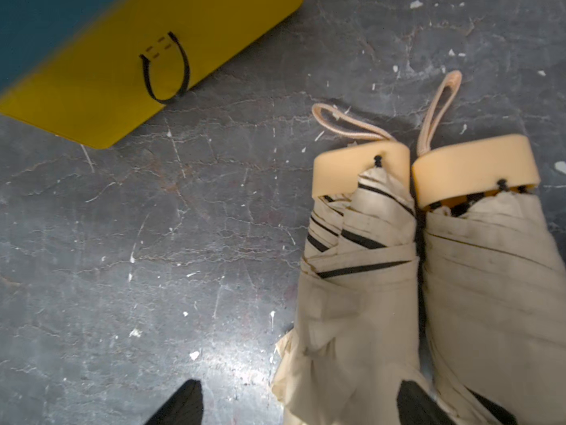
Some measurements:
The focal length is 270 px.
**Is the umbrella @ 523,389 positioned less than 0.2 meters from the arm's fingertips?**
Yes

